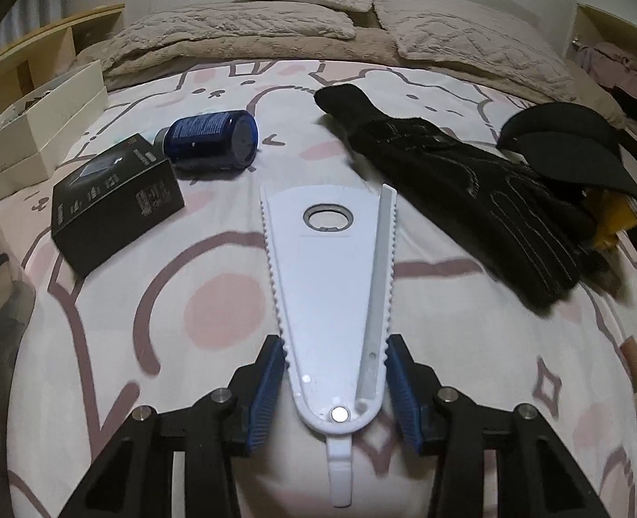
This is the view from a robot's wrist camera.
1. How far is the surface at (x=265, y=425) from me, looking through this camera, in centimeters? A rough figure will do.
8
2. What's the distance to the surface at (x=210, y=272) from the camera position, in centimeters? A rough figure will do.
15
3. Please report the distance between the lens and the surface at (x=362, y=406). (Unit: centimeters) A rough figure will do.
10
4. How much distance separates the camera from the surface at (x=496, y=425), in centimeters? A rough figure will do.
6
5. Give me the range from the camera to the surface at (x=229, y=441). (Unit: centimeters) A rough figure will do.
6
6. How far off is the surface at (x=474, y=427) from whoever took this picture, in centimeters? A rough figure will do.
6
